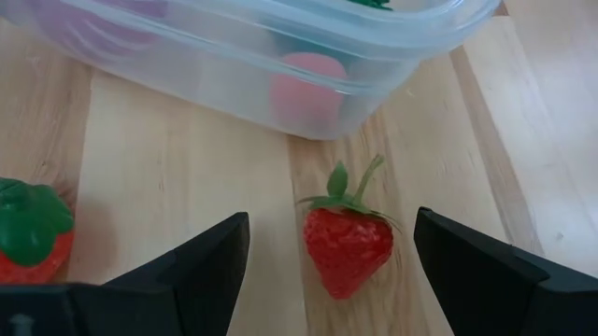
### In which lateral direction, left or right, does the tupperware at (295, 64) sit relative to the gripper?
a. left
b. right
a

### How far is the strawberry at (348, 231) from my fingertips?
1.0 cm

